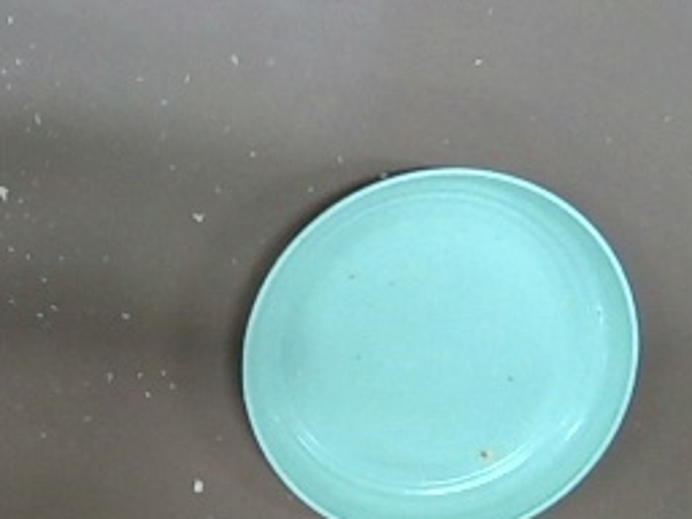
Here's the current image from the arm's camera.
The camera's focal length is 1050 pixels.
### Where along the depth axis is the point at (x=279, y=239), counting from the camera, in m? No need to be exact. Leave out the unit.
0.53

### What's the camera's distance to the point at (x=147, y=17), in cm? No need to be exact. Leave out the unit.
49

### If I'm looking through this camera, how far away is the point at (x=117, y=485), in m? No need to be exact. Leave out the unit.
0.55

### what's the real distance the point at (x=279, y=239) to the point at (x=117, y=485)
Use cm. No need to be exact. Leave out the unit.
16

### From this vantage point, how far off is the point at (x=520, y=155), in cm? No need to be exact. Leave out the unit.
55

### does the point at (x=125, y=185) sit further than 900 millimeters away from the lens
No.

